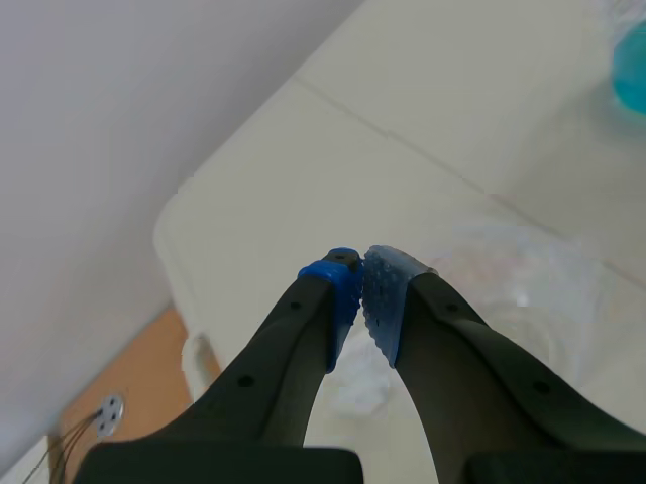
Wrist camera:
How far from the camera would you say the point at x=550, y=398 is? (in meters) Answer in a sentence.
The point at x=550, y=398 lies at roughly 0.063 m from the camera.
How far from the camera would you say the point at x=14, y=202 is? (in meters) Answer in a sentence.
The point at x=14, y=202 lies at roughly 0.548 m from the camera.
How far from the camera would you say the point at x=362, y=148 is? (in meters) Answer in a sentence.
The point at x=362, y=148 lies at roughly 0.391 m from the camera.
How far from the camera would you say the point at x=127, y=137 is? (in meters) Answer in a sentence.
The point at x=127, y=137 lies at roughly 0.580 m from the camera.
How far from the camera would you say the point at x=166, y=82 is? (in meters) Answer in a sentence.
The point at x=166, y=82 lies at roughly 0.567 m from the camera.
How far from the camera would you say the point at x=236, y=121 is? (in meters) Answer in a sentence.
The point at x=236, y=121 lies at roughly 0.654 m from the camera.
